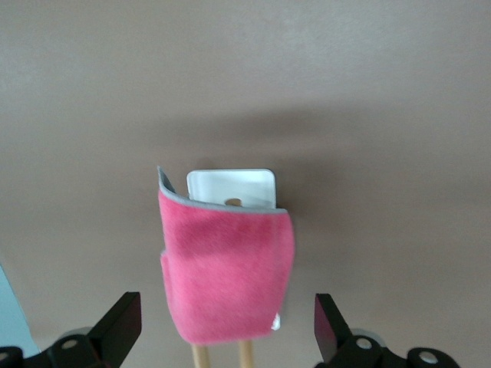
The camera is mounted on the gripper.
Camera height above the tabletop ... 13 inches
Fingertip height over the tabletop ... 8 inches
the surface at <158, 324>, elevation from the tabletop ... 0 inches
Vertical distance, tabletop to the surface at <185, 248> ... 5 inches
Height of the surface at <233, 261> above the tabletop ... 5 inches
